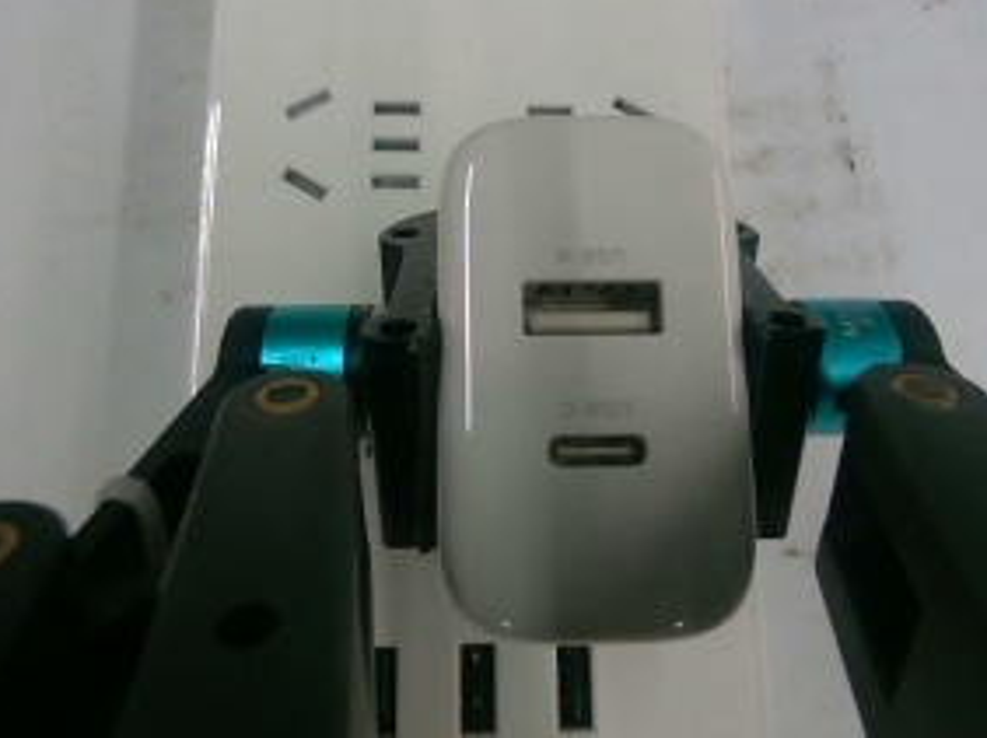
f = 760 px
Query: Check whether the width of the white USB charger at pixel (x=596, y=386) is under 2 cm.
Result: No
